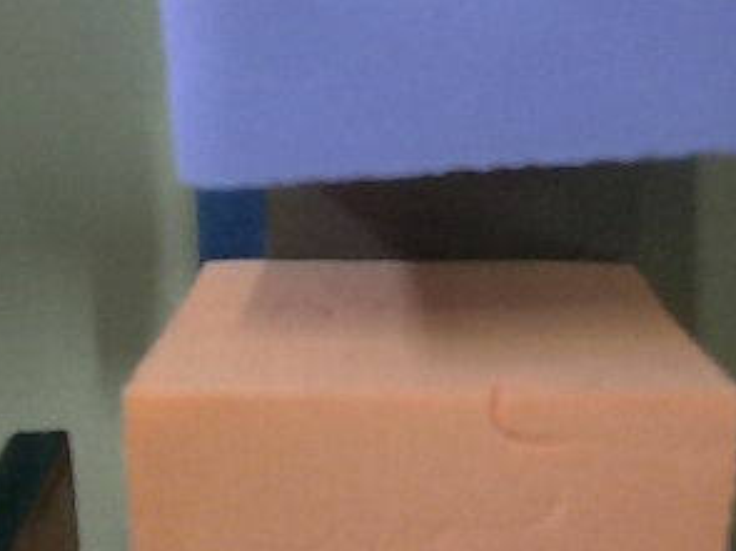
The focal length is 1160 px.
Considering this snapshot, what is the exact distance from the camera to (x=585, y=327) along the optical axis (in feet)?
0.431

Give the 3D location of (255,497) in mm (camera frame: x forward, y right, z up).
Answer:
(115, -11, -22)

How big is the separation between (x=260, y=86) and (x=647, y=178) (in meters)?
0.077

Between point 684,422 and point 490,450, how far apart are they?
1.9cm

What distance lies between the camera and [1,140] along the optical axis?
164 millimetres

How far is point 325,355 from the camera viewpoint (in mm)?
122

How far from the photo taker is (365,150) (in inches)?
4.02

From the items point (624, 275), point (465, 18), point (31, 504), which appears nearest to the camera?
point (465, 18)

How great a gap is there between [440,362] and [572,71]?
35mm

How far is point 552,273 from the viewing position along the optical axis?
14.9 cm

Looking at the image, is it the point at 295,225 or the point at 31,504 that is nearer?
the point at 31,504

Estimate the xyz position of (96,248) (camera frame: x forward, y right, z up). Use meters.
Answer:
(0.167, -0.039, 0.004)

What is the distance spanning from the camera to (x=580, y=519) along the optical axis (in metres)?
0.117

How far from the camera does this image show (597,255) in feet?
0.536

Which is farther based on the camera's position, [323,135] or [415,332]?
[415,332]

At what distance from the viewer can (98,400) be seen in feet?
0.560

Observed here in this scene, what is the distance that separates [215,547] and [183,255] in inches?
2.34

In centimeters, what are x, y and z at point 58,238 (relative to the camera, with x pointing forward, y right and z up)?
(16.7, -4.5, 0.5)

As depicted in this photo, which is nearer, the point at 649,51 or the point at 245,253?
the point at 649,51

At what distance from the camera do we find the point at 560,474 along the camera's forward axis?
0.379 feet

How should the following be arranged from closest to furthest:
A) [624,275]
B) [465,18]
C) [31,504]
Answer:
1. [465,18]
2. [31,504]
3. [624,275]
